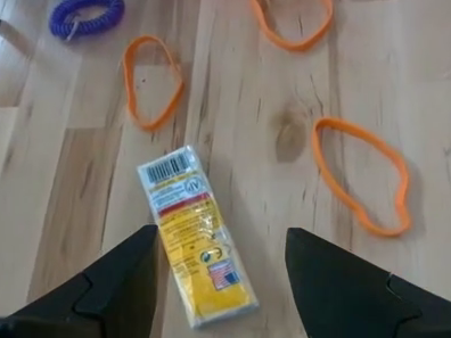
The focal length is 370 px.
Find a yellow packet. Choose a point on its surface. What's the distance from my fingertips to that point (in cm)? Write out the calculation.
Where the fingertips would meet: at (222, 250), depth ≈ 11.0 cm
Yellow packet: at (197, 233), depth ≈ 19.9 cm
Ahead = object depth - fingertip depth = 19.9 - 11.0 = 8.9 cm
Right of the fingertips ≈ -0.5 cm
Down from the fingertips ≈ 0.7 cm
Distance = √(ahead² + right² + down²) = √(8.9² + (-0.5)² + 0.7²) = 8.9 cm
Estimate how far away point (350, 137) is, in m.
0.213
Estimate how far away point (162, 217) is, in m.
0.206
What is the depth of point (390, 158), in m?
0.204
